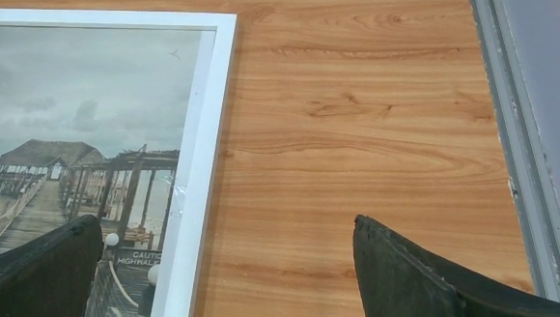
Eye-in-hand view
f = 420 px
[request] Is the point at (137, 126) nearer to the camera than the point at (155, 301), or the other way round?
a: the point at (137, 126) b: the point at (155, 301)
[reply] b
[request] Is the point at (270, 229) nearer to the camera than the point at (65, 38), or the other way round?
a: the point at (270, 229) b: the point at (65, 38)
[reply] a
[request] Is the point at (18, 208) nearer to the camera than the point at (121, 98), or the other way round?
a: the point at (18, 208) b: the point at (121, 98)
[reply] a
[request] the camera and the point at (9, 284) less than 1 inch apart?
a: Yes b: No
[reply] b
